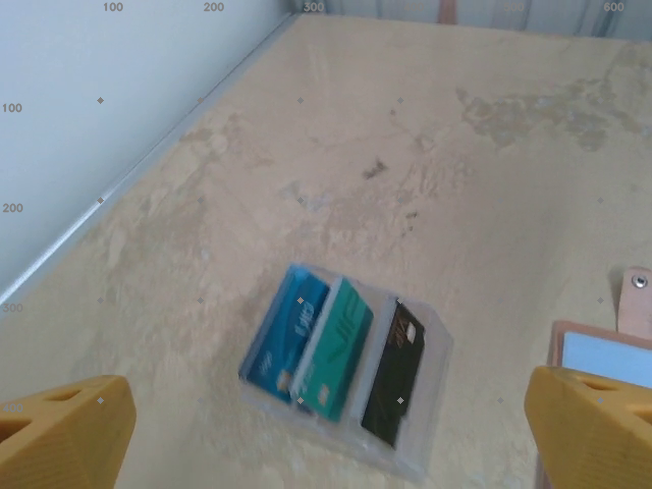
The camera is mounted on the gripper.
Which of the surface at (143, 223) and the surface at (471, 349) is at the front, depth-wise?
The surface at (471, 349), by the look of it.
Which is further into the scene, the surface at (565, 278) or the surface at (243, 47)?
The surface at (243, 47) sits farther back.
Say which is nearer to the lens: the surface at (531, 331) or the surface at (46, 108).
The surface at (531, 331), I think.
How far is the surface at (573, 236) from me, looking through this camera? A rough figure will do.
It's about 34 cm away.
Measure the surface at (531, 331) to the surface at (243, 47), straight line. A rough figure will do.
About 66 cm, straight-line.
